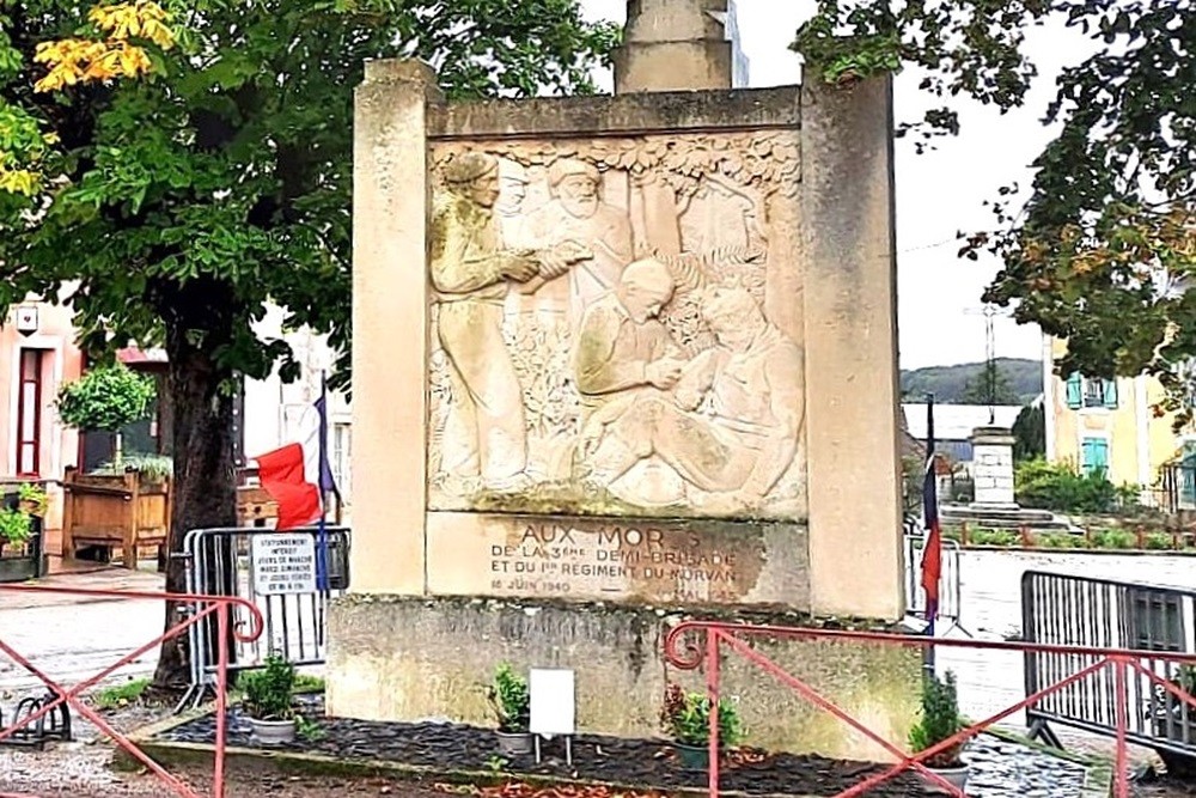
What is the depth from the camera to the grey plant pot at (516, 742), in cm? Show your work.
Edge pixels: (497, 743), (533, 745)
True size parallel to the image plane: about 21.4 cm
Size in pixels = sqrt((533 - 497)^2 + (745 - 743)^2) = 36 px
Focal length: about 1250 px
Distance from the camera = focal length * true size / size in pixels = 1250 * 21.4 / 36 = 743.1 cm
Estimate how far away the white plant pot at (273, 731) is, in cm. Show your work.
Edge pixels: (250, 730), (296, 732)
True size parallel to the image plane: about 27.1 cm
Size in pixels = sqrt((296 - 250)^2 + (732 - 730)^2) = 46 px
Distance from the camera = focal length * true size / size in pixels = 1250 * 27.1 / 46 = 736.4 cm
